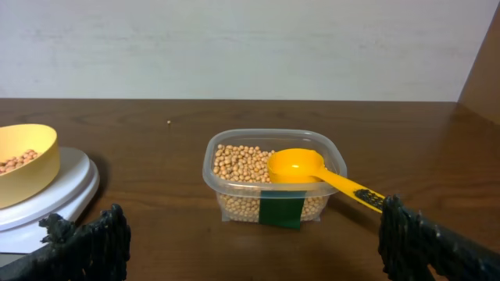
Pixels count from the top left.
What lateral offset separates the bowl at pixel (26, 179) from the gripper's fingertips (cm)? Roughly is fine.
Answer:
23 cm to the left
how far is the green label at pixel (280, 211) off the gripper centerline, left or right (cm)? Roughly is fine.
Answer:
3 cm to the right
Fingertips to the yellow scoop at pixel (295, 164): how far (cm)? Roughly is fine.
Answer:
roughly 21 cm
how far do the fingers have to go forward to get to the green label at pixel (280, 211)
Give it in cm. Roughly is fine.
Answer:
roughly 15 cm
Is the scale at pixel (65, 197) less than 60 cm from the gripper's fingertips? (yes/no)
Answer:
yes
